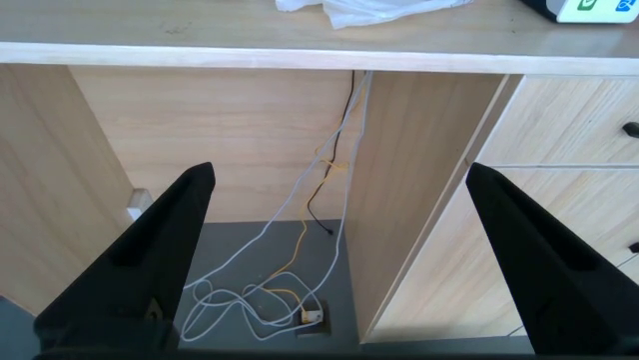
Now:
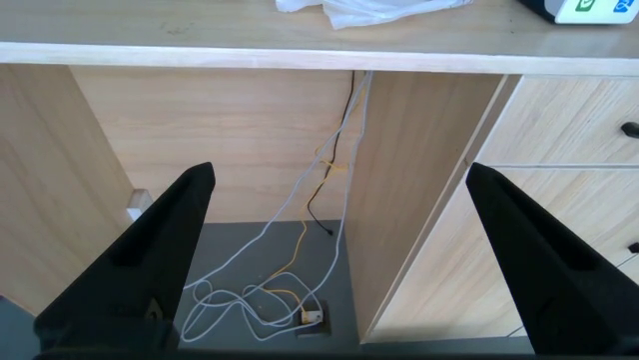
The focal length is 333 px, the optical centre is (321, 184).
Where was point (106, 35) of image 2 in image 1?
[104, 35]
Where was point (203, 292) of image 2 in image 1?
[203, 292]
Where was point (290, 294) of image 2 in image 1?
[290, 294]
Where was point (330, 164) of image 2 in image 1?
[331, 163]
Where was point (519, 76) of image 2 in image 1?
[521, 76]
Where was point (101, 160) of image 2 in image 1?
[100, 160]
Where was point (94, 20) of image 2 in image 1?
[92, 19]
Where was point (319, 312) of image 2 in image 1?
[320, 312]
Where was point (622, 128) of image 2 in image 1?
[624, 128]
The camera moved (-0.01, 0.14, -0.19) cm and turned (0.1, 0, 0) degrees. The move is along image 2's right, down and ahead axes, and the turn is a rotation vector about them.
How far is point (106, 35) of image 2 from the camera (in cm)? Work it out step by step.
Match in image 1: (104, 35)
Lens distortion: small
With the camera's turn undone = (104, 35) rotated by (-0.1, 0, 0) degrees = (104, 36)
Disparity in x = 104 - 106 = -2 px, too small to triangulate
Depth by eye: about 28.2 cm
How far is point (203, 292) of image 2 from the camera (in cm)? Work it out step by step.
Match in image 1: (203, 292)
Lens distortion: small
With the camera's turn undone = (203, 292) rotated by (-0.1, 0, 0) degrees = (203, 293)
Disparity in y = 293 - 292 = 1 px, too small to triangulate
Depth by eye: about 112.0 cm
